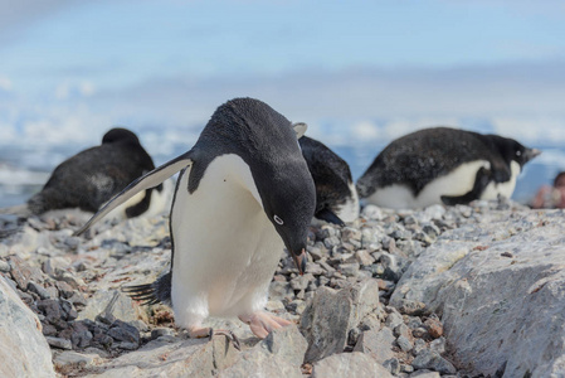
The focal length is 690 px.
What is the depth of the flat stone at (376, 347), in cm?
333.9
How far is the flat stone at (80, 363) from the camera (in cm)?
334.6
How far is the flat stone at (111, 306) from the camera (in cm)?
419.9
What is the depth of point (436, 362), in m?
3.25
